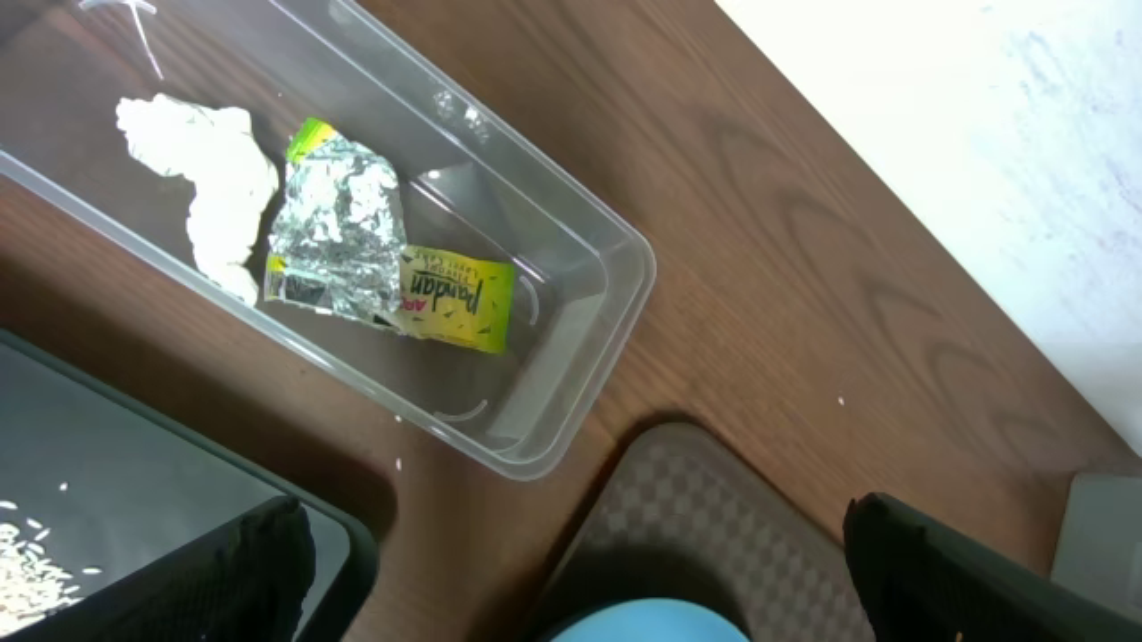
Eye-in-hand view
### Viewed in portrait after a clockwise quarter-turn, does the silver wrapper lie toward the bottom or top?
Top

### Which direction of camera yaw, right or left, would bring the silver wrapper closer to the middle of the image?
Left

